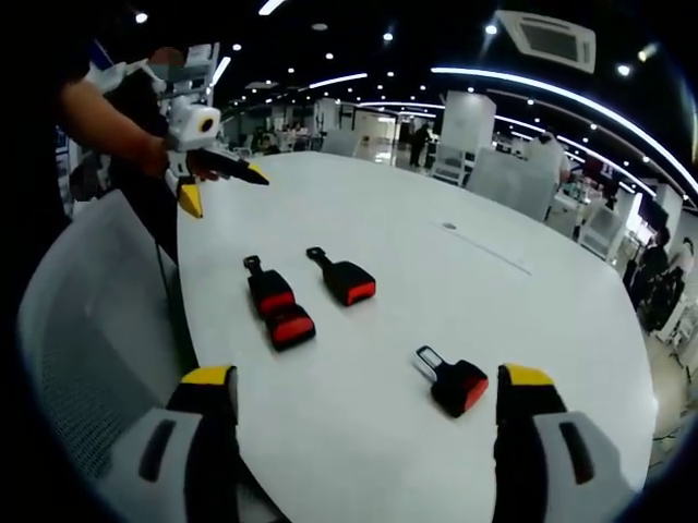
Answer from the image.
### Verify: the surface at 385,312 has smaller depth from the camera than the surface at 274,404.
No

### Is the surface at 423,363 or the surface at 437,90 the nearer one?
the surface at 423,363

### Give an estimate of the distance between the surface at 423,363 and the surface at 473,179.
Roughly 1.130 metres in a straight line.

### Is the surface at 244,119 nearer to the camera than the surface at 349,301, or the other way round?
Closer: the surface at 349,301

